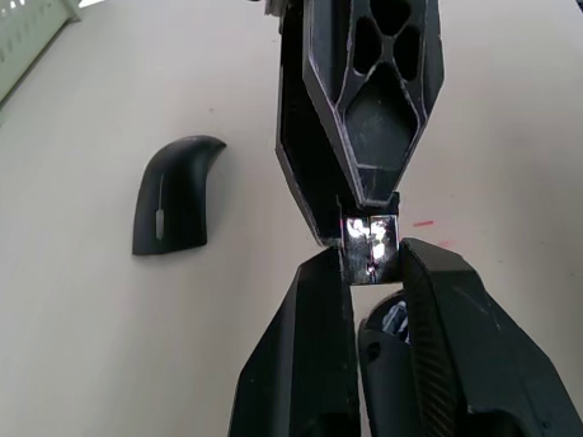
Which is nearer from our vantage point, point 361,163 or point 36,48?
point 361,163

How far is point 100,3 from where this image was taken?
688 millimetres

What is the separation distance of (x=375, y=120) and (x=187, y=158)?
292mm

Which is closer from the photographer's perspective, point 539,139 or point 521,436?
point 521,436

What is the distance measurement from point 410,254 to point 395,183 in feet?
0.050

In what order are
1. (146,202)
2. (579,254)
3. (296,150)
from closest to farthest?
(296,150) < (579,254) < (146,202)

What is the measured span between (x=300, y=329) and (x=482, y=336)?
0.083 ft

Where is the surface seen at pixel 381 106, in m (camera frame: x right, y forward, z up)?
(0.017, 0.093, 0.021)

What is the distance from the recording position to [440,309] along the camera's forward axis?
2.78 inches

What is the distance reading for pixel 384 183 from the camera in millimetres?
95

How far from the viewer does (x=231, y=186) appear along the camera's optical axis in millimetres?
362

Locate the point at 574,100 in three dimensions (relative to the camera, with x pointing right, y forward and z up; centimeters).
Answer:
(17.7, 29.7, 7.3)

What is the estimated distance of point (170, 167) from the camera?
0.365 meters

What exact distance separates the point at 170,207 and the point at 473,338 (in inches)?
11.77

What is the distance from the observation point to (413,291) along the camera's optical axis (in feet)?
0.284

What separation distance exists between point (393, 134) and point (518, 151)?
0.747ft

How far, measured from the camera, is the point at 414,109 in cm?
9.1

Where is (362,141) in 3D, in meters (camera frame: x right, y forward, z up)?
(0.014, 0.093, 0.014)

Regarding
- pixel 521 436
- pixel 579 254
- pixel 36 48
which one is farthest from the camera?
pixel 36 48

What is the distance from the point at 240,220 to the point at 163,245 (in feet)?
0.177

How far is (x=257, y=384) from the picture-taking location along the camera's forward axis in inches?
2.65

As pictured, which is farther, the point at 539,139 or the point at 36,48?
the point at 36,48

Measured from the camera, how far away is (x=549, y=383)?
0.061m
